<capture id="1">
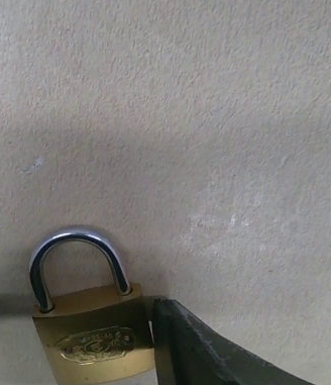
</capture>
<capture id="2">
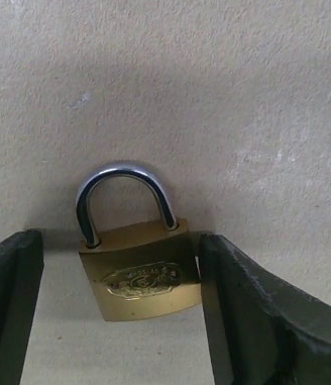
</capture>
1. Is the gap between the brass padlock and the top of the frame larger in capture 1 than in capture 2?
Yes.
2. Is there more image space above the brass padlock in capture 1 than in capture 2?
Yes.
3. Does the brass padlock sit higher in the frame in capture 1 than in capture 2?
No.
